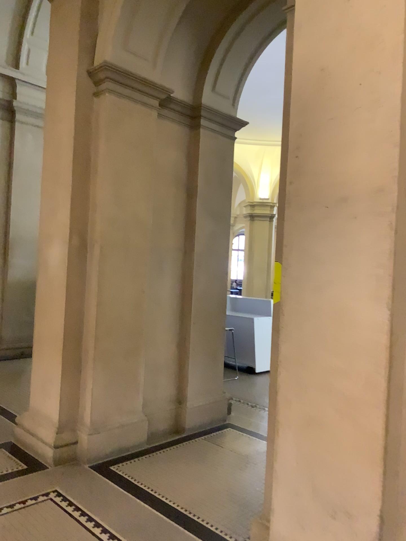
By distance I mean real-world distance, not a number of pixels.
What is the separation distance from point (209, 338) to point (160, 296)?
741 millimetres

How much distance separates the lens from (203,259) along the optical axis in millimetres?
4555

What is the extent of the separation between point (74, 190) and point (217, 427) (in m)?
2.71

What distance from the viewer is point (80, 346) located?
149 inches

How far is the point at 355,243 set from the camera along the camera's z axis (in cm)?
192

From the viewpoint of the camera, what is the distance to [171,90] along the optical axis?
427cm

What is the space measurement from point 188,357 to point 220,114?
2489 millimetres

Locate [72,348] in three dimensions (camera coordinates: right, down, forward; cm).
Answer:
(-109, 71, 379)

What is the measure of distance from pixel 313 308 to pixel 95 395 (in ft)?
7.74

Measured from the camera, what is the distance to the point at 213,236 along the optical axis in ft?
15.1

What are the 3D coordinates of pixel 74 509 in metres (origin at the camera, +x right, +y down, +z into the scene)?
(-0.83, 1.58, 2.90)

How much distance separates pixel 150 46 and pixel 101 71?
1.73ft

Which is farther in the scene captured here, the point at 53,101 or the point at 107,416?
the point at 53,101

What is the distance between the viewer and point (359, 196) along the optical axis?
1.92 meters

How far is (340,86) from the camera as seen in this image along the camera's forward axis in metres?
2.01

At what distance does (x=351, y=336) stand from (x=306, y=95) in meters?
1.14

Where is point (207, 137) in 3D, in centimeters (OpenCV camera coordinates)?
(5, -128, 454)

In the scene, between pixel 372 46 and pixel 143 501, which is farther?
pixel 143 501

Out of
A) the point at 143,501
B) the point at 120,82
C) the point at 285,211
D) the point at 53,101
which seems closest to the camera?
the point at 285,211

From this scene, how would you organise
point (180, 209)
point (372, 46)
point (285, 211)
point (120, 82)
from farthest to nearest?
1. point (180, 209)
2. point (120, 82)
3. point (285, 211)
4. point (372, 46)

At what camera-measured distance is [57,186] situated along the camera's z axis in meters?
3.92

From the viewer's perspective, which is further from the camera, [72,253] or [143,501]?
[72,253]

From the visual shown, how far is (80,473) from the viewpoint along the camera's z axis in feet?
11.2
